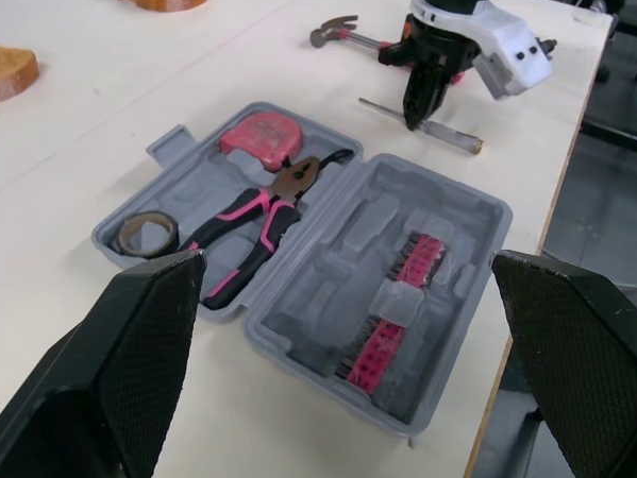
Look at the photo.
the spot at <151, 390>-the spot at <285, 458> closer to camera:
the spot at <151, 390>
the spot at <197, 104> depth value:
0.414 metres
the spot at <250, 236> depth:
0.304 metres
